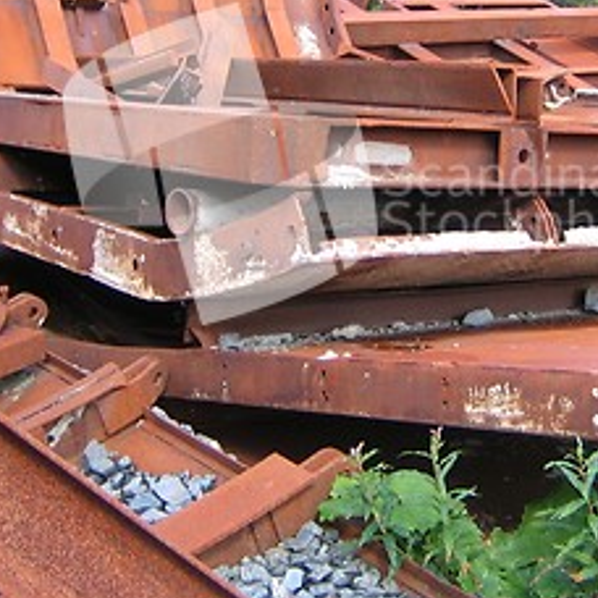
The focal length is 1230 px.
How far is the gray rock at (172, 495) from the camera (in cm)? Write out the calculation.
Edges: (162, 474), (181, 508)
Actual size ≈ 9.9 cm
Size in pixels = √((181 - 162)² + (508 - 474)²) = 39 px
Depth = focal length × actual size / size in pixels = 1230 × 9.9 / 39 = 312.2 cm
